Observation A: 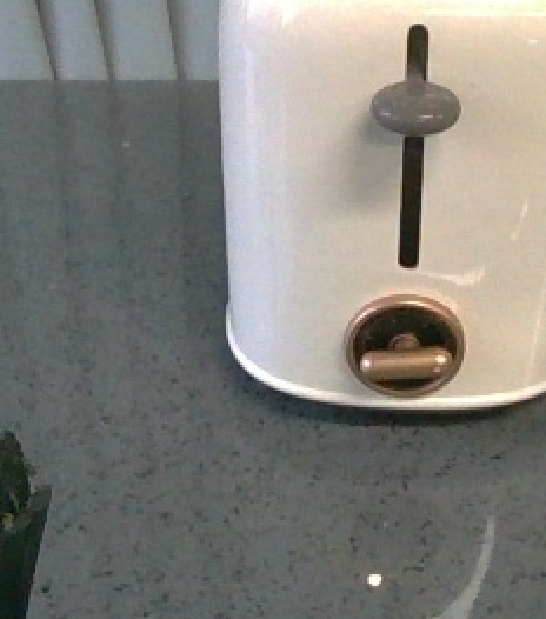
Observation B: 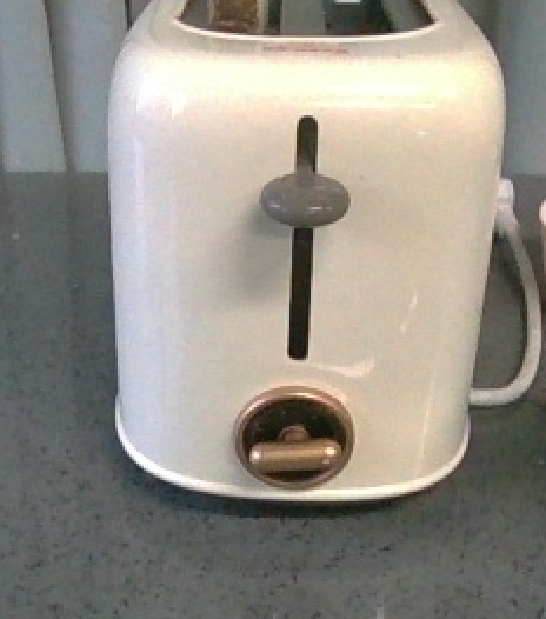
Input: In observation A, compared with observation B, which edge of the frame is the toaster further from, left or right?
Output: Left
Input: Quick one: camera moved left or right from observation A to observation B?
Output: Right
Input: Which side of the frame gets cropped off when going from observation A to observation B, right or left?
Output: Left
